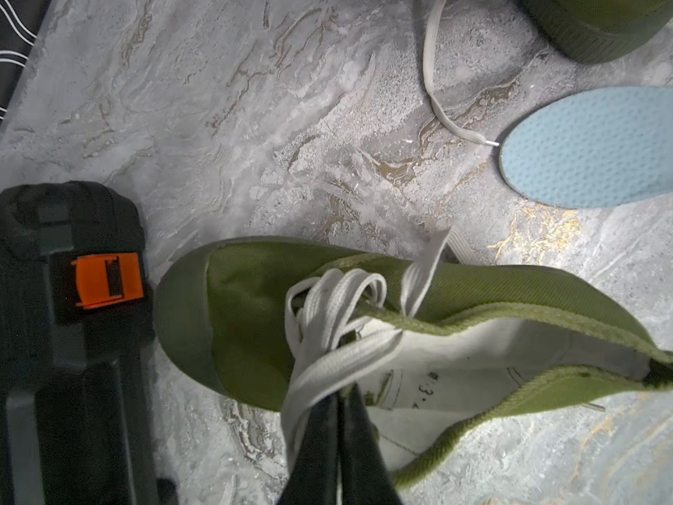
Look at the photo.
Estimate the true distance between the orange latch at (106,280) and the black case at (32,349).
Approximately 54 mm

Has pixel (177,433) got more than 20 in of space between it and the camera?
No

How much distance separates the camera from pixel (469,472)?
Approximately 228 mm

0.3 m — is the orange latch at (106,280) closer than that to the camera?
Yes

